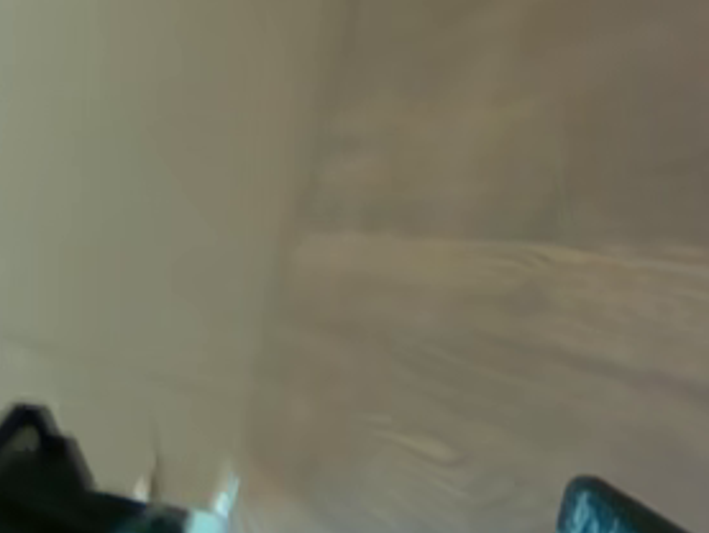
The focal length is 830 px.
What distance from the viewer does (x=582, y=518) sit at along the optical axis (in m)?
0.094

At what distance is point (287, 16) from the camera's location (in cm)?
108.0

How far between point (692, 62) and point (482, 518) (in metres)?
0.316

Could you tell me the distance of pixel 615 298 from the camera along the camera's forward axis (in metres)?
0.523

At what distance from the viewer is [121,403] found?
100.9cm

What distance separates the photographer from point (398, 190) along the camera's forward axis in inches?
31.50

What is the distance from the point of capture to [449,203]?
715 millimetres

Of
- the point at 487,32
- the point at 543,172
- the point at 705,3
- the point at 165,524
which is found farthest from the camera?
the point at 487,32

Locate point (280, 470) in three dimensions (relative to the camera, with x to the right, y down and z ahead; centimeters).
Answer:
(-8.1, 21.3, 88.8)

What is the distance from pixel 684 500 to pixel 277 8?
2.673 ft

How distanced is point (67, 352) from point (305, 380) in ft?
1.022

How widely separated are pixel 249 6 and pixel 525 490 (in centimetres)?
73.7

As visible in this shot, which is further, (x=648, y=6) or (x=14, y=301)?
(x=14, y=301)

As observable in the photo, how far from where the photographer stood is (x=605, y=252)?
1.764ft

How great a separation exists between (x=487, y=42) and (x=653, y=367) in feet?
1.105

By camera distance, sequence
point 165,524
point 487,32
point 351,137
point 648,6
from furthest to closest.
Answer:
point 351,137 > point 487,32 > point 648,6 > point 165,524

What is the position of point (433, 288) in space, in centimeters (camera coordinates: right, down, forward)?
(6.2, 1.7, 70.6)

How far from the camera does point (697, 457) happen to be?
0.451 m

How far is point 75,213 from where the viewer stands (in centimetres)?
98.4

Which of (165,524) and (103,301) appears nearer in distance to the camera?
(165,524)

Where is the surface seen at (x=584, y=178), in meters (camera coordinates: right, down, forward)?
(0.147, -0.059, 0.569)

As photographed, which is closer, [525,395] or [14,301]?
[525,395]

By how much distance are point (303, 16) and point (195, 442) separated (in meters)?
0.570
